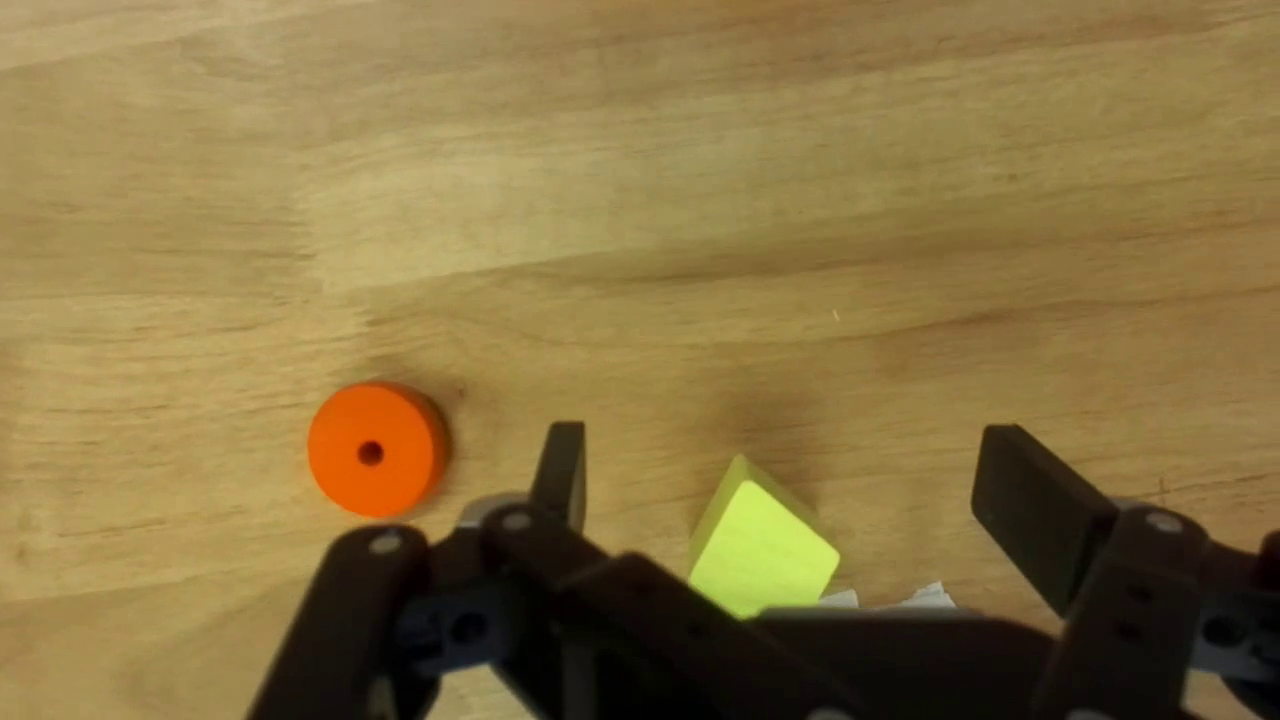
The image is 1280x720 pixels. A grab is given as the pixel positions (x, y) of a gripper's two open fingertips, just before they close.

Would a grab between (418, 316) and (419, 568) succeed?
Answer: Yes

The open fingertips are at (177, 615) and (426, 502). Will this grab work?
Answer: No

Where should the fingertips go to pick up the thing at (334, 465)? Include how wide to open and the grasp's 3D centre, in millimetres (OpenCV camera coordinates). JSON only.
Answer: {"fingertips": [[348, 345], [424, 543]], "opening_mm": 59, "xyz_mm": [-71, 22, 202]}

